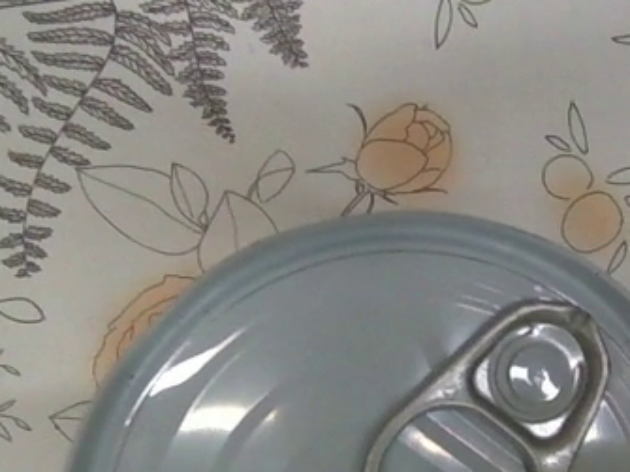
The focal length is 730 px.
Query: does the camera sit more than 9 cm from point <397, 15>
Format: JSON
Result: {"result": true}
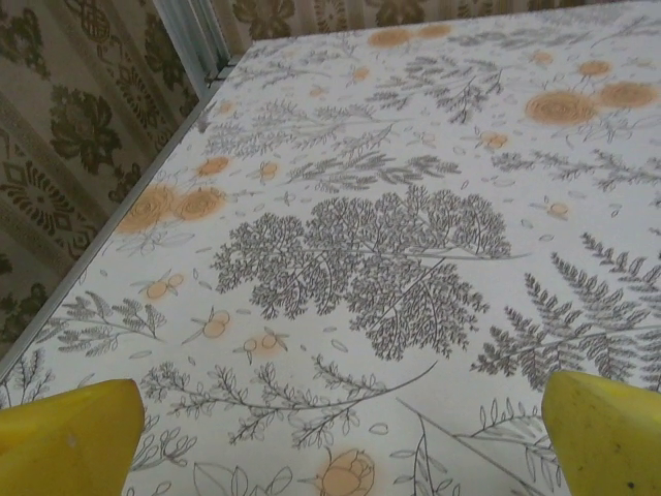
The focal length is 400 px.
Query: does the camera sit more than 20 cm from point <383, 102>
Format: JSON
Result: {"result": true}
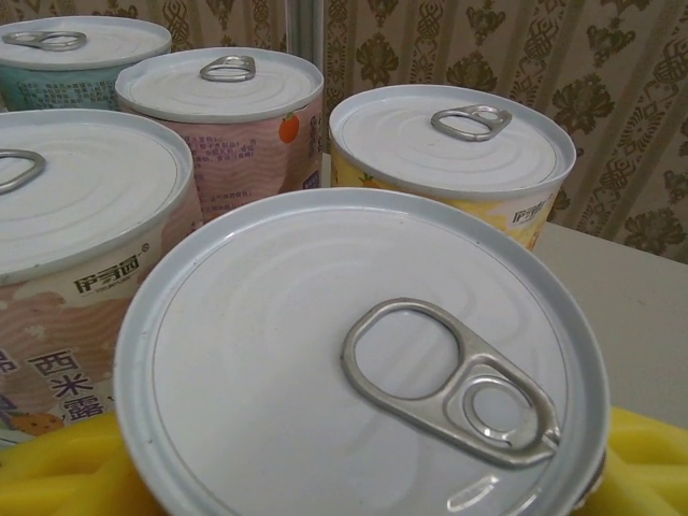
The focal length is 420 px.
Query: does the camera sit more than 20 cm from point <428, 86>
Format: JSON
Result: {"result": false}
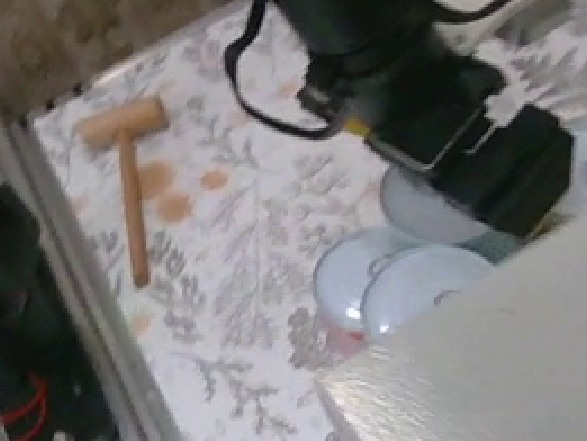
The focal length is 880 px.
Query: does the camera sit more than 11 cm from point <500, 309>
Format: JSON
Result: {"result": true}
